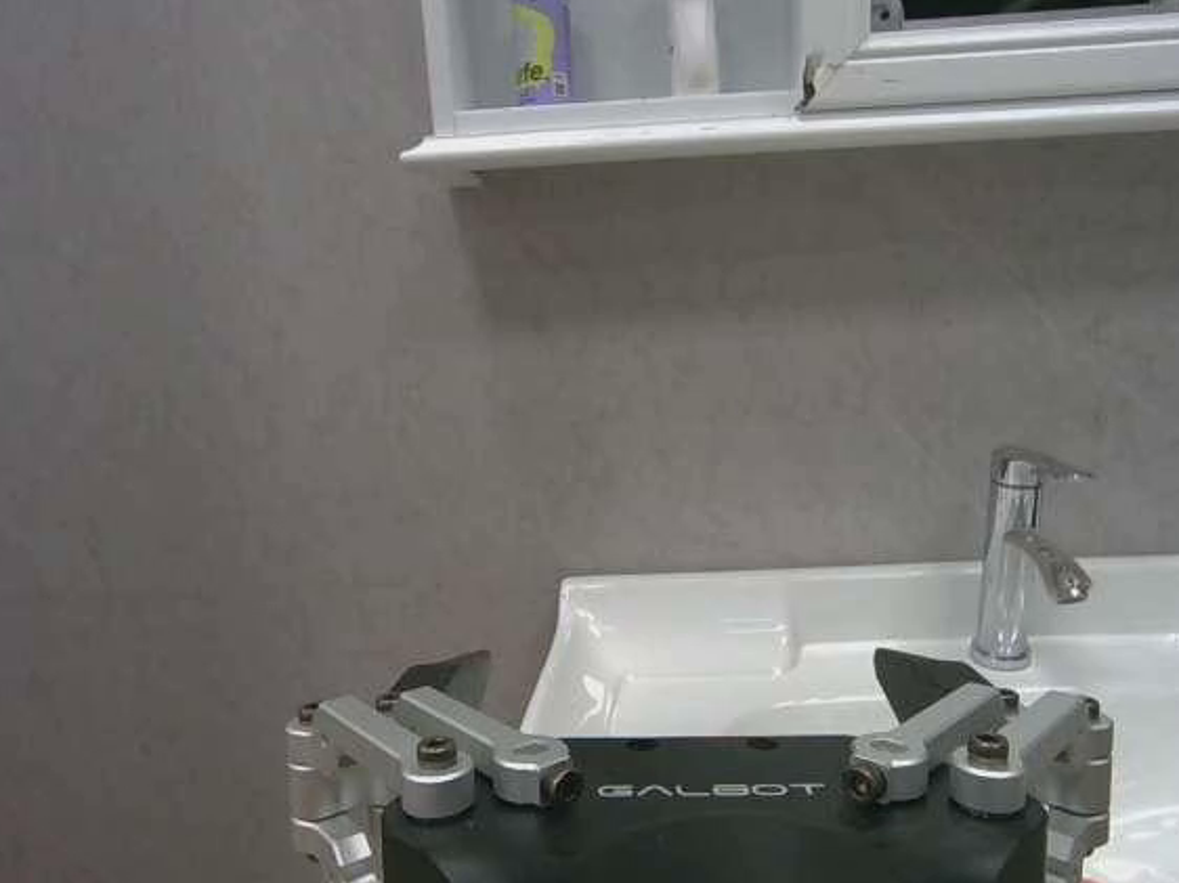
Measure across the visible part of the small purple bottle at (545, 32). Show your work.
Physical span ~ 4.1 cm
Edge pixels: (514, 34), (568, 31)
Span in pixels = sqrt((568 - 514)**2 + (34 - 31)**2) = 54 px
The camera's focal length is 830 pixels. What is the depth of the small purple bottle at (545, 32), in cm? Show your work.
Depth = focal length * physical span / span in pixels = 830 * 4.1 / 54 = 63.0 cm
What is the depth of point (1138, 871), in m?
0.621
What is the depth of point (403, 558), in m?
0.792
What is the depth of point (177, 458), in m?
0.779
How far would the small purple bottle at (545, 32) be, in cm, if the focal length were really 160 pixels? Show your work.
Depth = focal length * physical span / span in pixels = 160 * 4.1 / 54 = 12.1 cm
